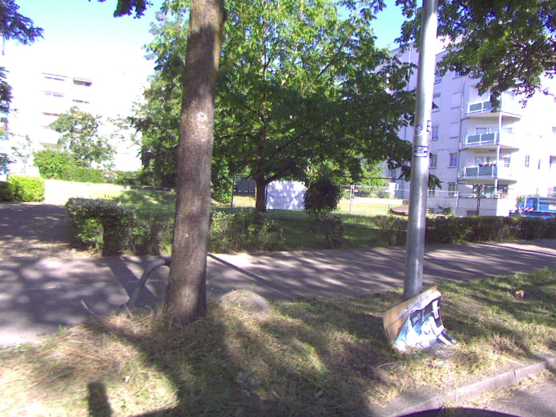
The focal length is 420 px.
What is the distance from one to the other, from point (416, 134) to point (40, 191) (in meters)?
24.4

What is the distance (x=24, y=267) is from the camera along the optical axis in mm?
6351

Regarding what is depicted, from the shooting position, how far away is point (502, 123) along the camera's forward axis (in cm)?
3910

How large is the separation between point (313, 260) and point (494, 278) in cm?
342

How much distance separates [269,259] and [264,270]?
1148 millimetres

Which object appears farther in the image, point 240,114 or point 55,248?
point 240,114

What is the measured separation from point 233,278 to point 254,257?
6.59 ft

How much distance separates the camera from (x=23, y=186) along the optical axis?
22.3 meters

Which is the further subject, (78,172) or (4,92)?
(78,172)

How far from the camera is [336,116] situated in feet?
34.6

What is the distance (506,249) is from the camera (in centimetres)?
1294

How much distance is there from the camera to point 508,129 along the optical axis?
38972mm

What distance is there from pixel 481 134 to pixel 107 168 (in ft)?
120

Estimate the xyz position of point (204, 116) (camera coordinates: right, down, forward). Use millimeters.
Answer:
(-642, -771, 3606)

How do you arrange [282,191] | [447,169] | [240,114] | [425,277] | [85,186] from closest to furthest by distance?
[425,277], [240,114], [282,191], [85,186], [447,169]

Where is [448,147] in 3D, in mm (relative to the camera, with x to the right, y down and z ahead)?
(16423, -5622, 41311)

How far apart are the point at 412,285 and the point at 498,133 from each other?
37.5 metres

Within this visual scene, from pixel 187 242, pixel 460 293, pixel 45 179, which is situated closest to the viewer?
pixel 187 242

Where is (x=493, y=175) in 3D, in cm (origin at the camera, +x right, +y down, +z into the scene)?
(1846, -274, 3697)

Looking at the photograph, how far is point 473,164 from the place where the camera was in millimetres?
38389

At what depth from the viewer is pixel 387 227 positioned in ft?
41.8

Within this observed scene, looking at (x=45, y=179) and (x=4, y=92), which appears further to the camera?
(x=45, y=179)

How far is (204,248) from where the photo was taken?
3.64 metres
